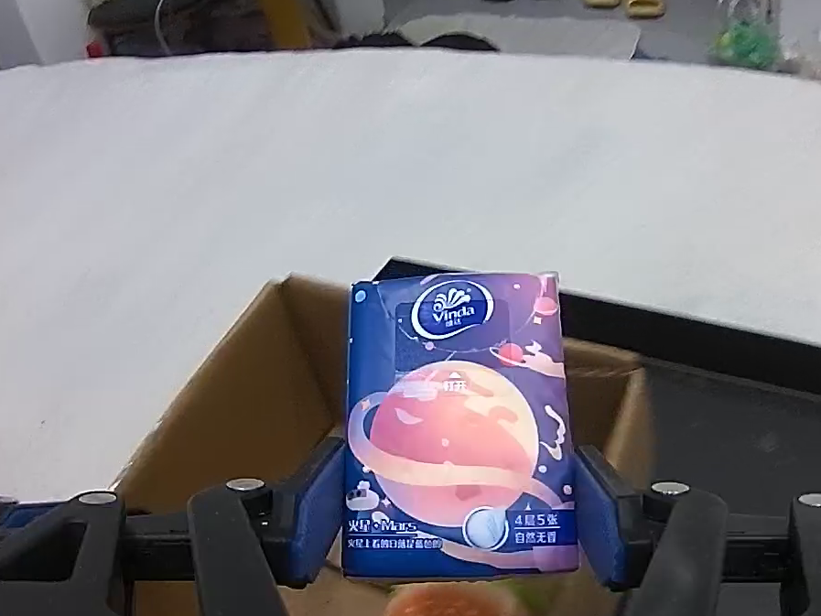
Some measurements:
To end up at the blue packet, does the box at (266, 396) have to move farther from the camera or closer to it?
closer
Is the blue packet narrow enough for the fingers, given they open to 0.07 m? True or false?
true
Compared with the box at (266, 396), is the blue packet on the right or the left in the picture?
right
